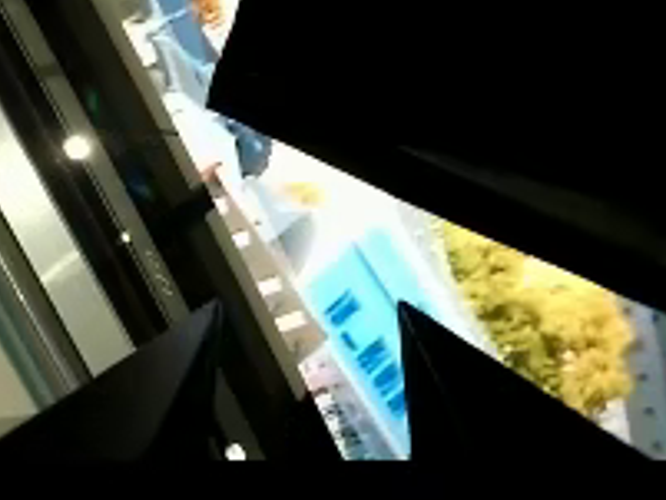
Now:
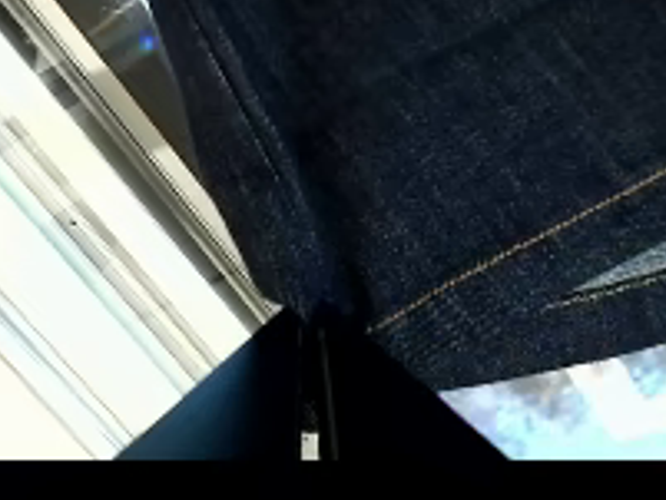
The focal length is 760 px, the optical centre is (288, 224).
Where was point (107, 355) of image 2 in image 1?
out of view
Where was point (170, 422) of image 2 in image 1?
on the gripper
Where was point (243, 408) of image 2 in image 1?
on the gripper
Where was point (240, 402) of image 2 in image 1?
on the gripper
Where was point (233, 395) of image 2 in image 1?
on the gripper
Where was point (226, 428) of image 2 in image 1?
on the gripper
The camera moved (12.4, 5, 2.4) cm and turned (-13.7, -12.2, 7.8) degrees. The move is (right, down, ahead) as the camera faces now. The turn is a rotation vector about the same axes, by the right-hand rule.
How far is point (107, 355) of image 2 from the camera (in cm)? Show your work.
Match in image 1: out of view, so can't triangulate
Estimated depth ≈ 43.1 cm
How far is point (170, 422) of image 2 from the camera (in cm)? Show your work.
Match in image 1: it moves with the camera, so can't triangulate
Estimated depth ≈ 13.2 cm
